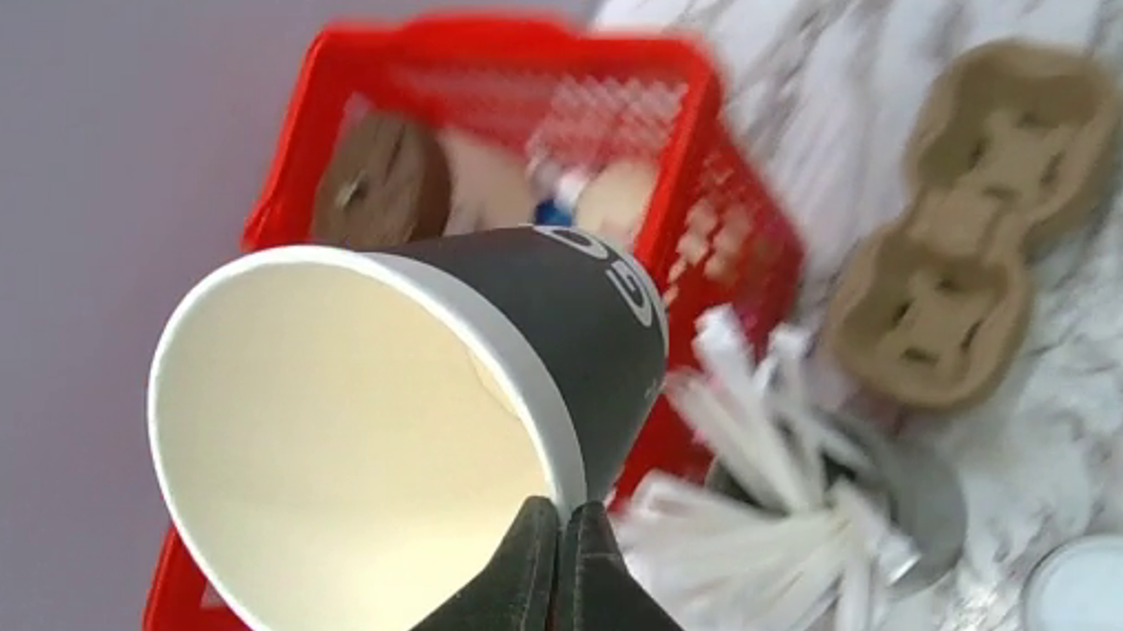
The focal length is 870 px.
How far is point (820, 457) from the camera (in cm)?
46.8
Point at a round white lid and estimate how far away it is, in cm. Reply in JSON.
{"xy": [1121, 616], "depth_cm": 46.8}
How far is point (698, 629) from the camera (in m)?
0.391
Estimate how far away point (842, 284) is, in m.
0.534
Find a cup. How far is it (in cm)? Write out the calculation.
Position in the image: (359, 415)
Edges: (183, 539), (608, 246)
Apparent size = sqrt((608 - 183)^2 + (539 - 246)^2) = 516 px
Actual size: about 10.9 cm
Distance = focal length * actual size / apparent size = 870 * 10.9 / 516 = 18.4 cm
